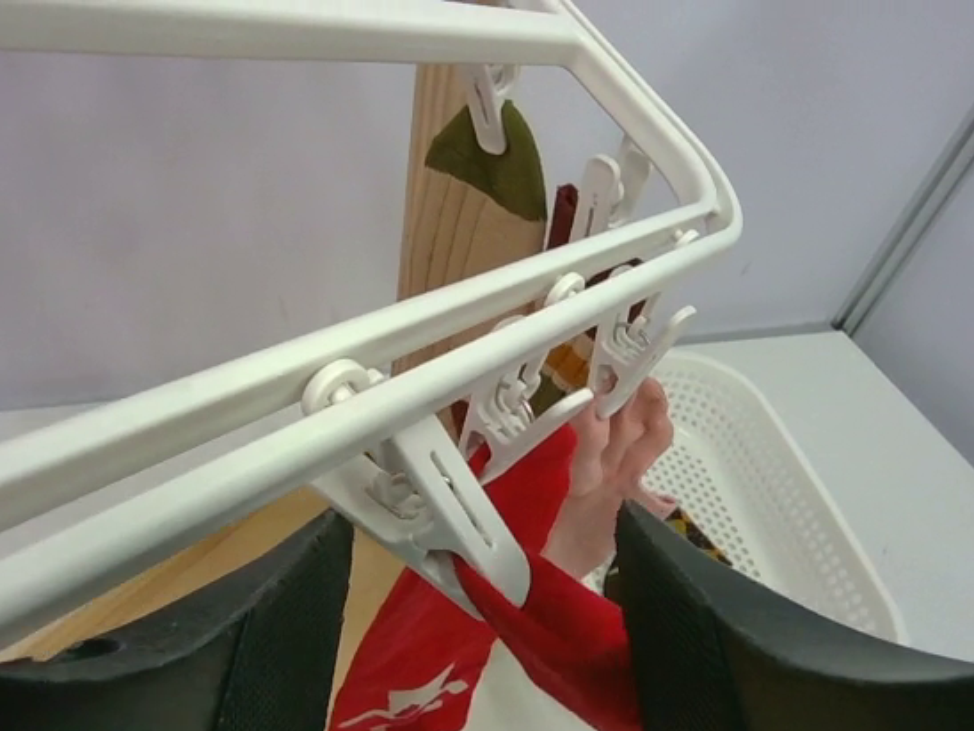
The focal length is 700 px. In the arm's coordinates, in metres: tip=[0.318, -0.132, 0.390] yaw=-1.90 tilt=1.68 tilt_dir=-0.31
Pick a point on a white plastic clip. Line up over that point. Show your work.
White plastic clip: pixel (418, 502)
Going straight down, the gripper lands at: (478, 516)
Offset right in the image ≈ -0.013 m
Offset up in the image ≈ 0.004 m
Image right, in the arm's axes = (cos(yaw), sin(yaw)) = (cos(-1.90), sin(-1.90)) = (-0.323, -0.946)
Image up, in the arm's axes = (-sin(yaw), cos(yaw)) = (0.946, -0.323)
Move = offset right × image right + offset up × image up = -0.013 × (-0.323, -0.946) + 0.004 × (0.946, -0.323) = (0.008, 0.011) m
New position = tip + move = (0.318, -0.132) + (0.008, 0.011) = (0.326, -0.121) m
Distance to move = √(0.008² + 0.011²) = 0.014 m
Lined up to begin with (within 0.02 m)? 0.014 < 0.02, so yes
